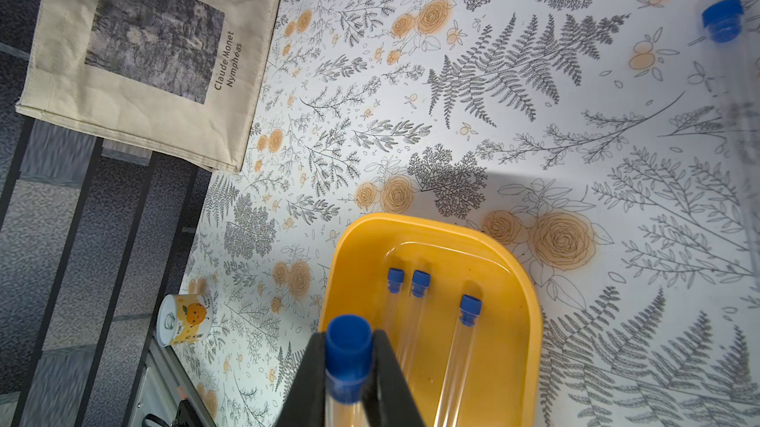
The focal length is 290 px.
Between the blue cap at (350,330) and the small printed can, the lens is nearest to the blue cap.
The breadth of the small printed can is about 3 in.
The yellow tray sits 10 in from the camera.
